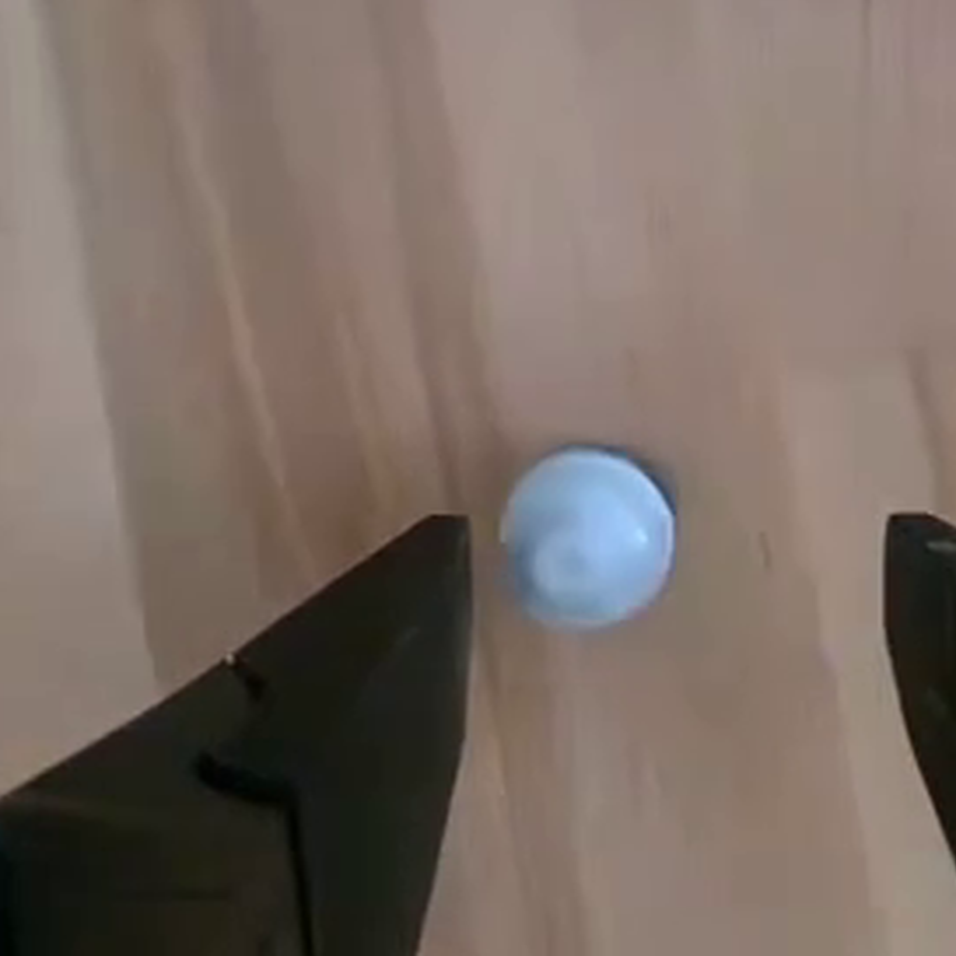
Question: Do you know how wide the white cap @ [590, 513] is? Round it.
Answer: 2 cm.

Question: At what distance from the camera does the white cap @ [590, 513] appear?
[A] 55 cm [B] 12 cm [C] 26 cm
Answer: [B] 12 cm

